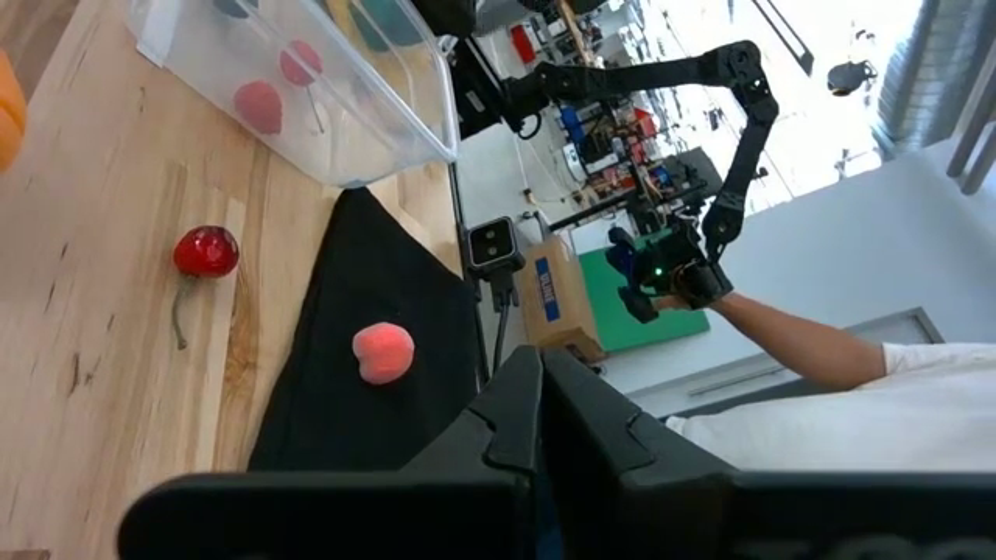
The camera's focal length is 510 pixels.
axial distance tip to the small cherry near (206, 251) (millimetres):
96
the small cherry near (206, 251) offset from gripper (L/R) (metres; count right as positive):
-0.128
